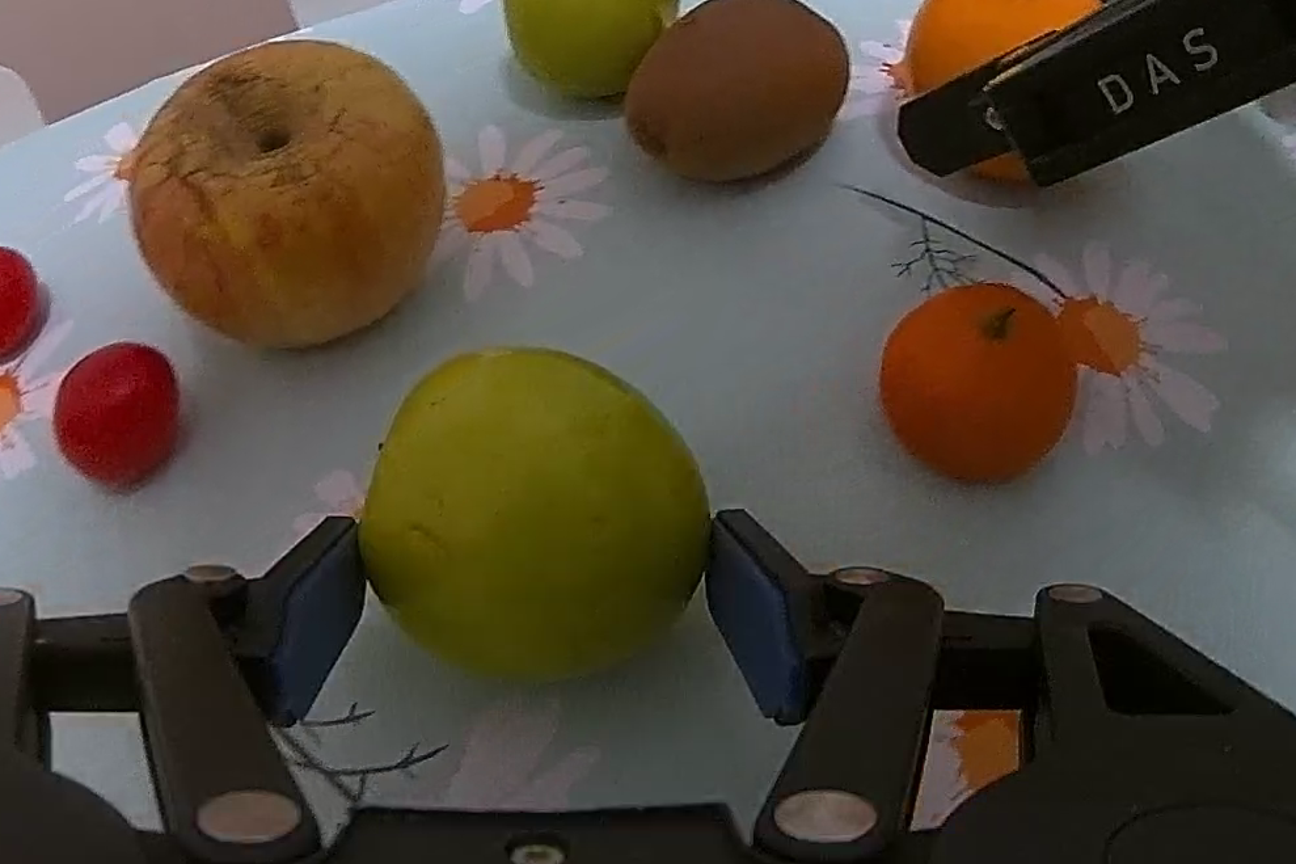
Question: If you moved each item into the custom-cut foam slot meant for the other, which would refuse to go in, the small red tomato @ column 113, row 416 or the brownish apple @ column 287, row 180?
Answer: the brownish apple

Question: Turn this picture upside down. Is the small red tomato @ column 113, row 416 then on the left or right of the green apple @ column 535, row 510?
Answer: right

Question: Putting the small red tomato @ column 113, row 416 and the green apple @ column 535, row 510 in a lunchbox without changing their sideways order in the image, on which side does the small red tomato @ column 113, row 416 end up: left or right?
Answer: left

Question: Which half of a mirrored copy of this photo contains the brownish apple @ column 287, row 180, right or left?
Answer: right

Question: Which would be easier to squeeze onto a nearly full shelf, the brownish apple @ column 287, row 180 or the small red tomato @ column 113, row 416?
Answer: the small red tomato

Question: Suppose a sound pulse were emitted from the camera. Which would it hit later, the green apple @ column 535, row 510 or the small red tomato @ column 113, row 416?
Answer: the small red tomato

